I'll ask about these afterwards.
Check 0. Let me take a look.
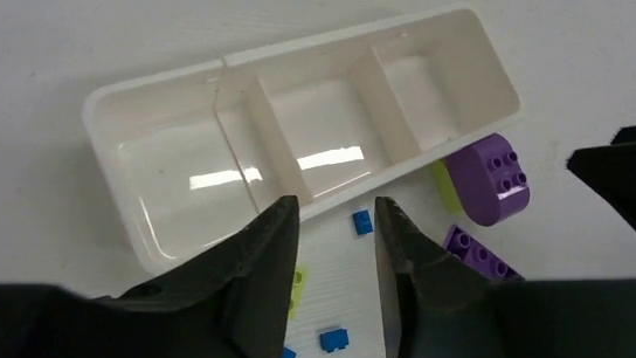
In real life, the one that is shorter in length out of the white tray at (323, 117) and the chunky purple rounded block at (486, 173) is the chunky purple rounded block.
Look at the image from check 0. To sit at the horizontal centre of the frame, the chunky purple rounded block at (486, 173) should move left.
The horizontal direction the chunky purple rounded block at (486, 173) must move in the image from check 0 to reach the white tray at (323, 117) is left.
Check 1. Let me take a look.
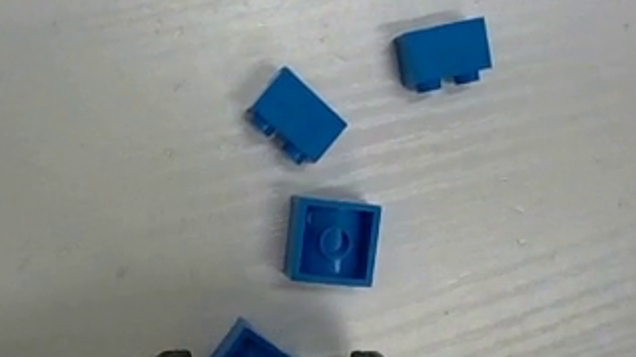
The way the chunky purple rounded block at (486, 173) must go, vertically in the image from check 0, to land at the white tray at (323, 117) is up.
